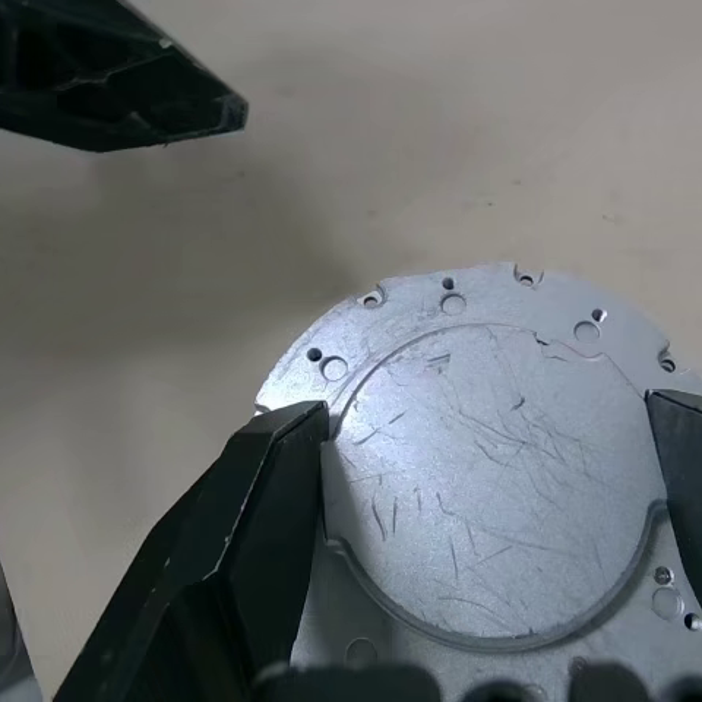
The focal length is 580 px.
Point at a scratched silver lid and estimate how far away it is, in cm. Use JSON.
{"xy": [493, 486], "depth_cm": 9.2}
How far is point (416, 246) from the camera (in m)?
0.146
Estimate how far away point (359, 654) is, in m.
0.084
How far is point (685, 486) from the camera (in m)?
0.086
